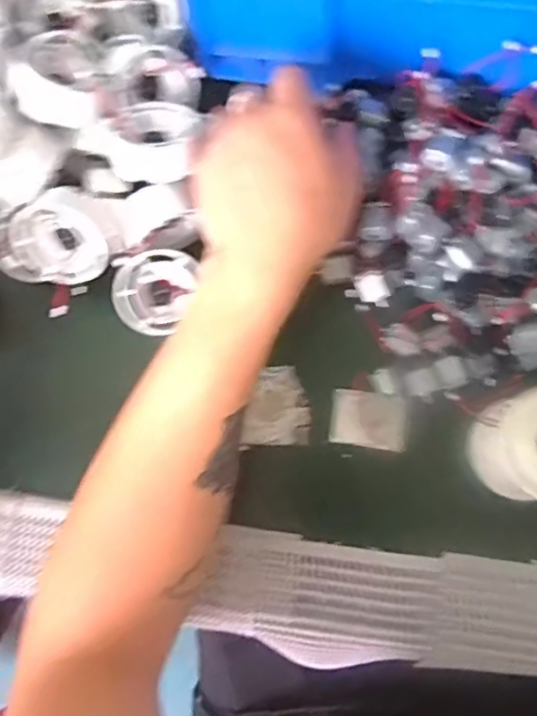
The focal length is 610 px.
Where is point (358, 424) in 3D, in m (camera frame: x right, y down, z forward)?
(0.060, 0.043, 0.398)

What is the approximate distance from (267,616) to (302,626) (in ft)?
0.075

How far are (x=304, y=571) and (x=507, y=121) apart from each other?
31.4 cm

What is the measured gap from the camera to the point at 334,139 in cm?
34.6

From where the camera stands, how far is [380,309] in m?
0.409

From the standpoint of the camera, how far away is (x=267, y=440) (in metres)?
0.402

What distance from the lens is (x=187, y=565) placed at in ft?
1.027

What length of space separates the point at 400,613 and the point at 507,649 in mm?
67

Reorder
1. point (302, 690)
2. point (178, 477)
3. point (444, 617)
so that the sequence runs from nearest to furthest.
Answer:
point (178, 477)
point (444, 617)
point (302, 690)

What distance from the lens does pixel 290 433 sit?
1.323ft

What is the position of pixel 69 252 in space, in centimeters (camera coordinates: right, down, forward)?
(-12.6, -6.7, 39.1)

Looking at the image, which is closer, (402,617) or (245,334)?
(245,334)

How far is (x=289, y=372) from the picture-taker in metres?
0.406

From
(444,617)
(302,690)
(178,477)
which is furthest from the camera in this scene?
(302,690)

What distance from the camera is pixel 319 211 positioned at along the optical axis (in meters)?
0.318

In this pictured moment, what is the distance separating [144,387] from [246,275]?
0.078 metres

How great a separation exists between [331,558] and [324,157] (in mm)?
245

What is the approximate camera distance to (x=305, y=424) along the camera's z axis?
0.404 metres

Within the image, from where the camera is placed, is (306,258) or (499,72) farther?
(499,72)

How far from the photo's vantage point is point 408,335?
391 millimetres

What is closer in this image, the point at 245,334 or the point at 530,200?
the point at 245,334

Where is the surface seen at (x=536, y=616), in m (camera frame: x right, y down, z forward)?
(0.166, 0.159, 0.370)

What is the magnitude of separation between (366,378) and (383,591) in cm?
13.5
